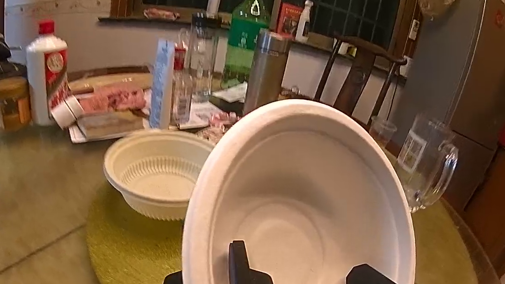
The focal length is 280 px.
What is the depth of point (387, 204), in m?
0.14
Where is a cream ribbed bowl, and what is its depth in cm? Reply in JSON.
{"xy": [158, 174], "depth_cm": 36.2}
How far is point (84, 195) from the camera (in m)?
0.34
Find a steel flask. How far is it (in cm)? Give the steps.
Pixel: (269, 69)
Endpoints: (250, 70), (283, 77)
Size in the image = sqrt((283 - 250)^2 + (77 - 70)^2) = 34 px
Physical size: about 6.3 cm
Distance = focal length * physical size / size in the image = 280 * 6.3 / 34 = 51.9 cm
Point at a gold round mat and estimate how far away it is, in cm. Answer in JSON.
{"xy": [130, 247], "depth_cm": 27.0}
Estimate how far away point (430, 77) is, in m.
1.19
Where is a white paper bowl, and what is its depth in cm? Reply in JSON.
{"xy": [299, 206], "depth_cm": 14.9}
